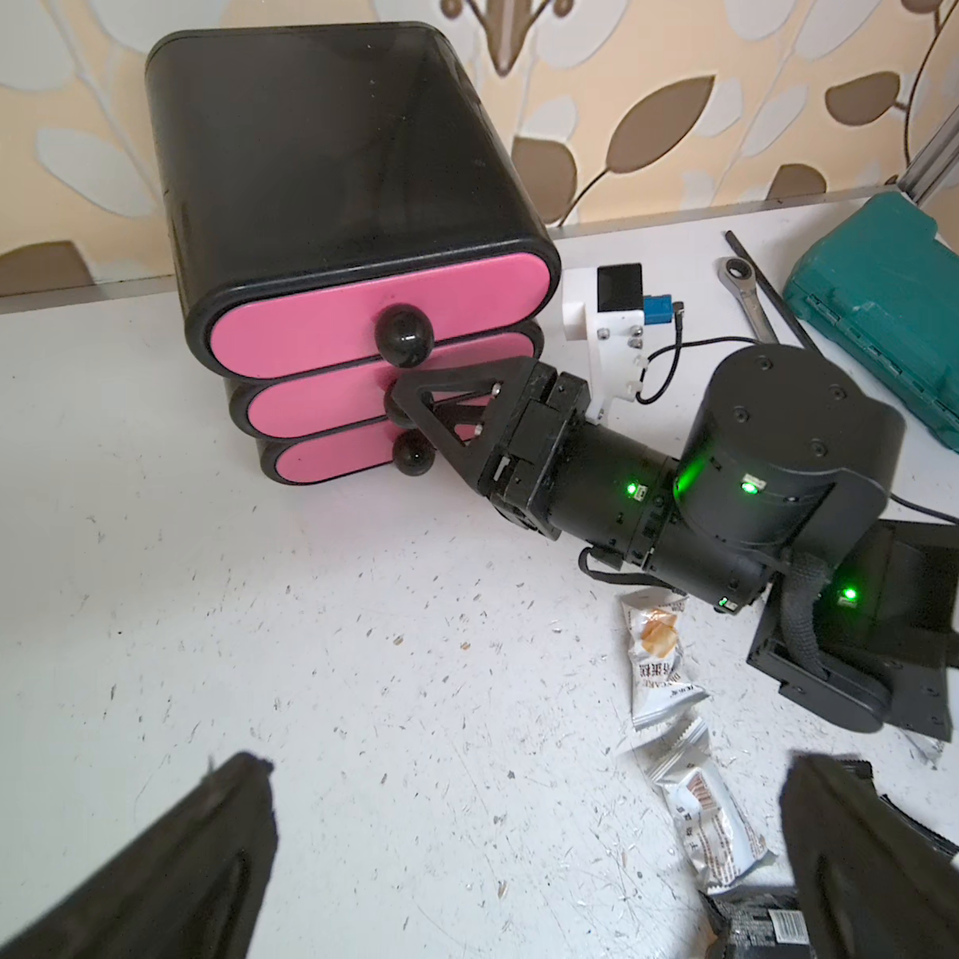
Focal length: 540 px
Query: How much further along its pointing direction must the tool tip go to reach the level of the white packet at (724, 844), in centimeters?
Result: 14.1 cm
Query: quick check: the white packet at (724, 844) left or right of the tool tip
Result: right
